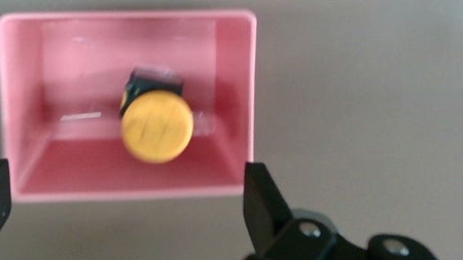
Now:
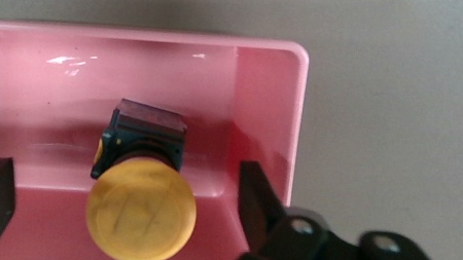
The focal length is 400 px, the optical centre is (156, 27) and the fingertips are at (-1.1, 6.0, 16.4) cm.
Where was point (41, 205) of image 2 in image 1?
[83, 149]
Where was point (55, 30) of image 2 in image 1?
[87, 15]
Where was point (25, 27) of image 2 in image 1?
[69, 15]
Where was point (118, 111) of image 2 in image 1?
[135, 71]
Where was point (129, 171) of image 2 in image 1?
[148, 98]
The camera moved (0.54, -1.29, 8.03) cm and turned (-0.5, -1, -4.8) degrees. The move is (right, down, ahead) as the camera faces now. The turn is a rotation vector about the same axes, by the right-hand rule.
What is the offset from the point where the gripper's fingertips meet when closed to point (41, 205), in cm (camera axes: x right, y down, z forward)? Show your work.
In image 1: (83, 149)
Lens distortion: small
Corrected for the turn = (83, 149) rotated by (0.5, 1, 4.8) degrees = (81, 139)
Shift in y = 139 - 205 = -66 px
Pixels from centre = 139 - 27 = 112 px
Depth = (focal length × move down - pixels from centre × move ahead) / shift = (400 × (-1.29) - 112 × 8.03) / (-66) = (-516 - 899.36) / (-66) = -1415.36 / (-66) = 21.4 cm
Right of the camera ≈ -6.3 cm
Down from the camera ≈ 9.7 cm
From the fingertips = (right, down, depth) - fingertips = (-6.3, 9.7, 21.4) - (-1.1, 6.0, 16.4) = (-5.2, 3.7, 5.0) cm
Would the fingertips close on that exact spot? no
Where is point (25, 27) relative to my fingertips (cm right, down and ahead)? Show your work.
In image 1: (69, 15)
Lens distortion: small
Corrected for the turn = (69, 15) rotated by (0.5, 1, 4.8) degrees = (78, 5)
Shift in x = 78 - 25 = 53 px
Pixels from centre = 78 - 156 = -78 px
Depth = (focal length × move right - pixels from centre × move ahead) / shift = (400 × 0.54 - (-78) × 8.03) / 53 = (216 - (-626.34)) / 53 = 842.34 / 53 = 15.9 cm
Right of the camera = (x - centre x) × depth / focal length = (25 - 156) × 15.9 / 400 = -5.2 cm
Down from the camera = (y - centre y) × depth / focal length = (27 - 27) × 15.9 / 400 = 0.0 cm
From the fingertips = (right, down, depth) - fingertips = (-5.2, 0.0, 15.9) - (-1.1, 6.0, 16.4) = (-4.1, -6.0, -0.5) cm
Would the fingertips close on that exact spot? no
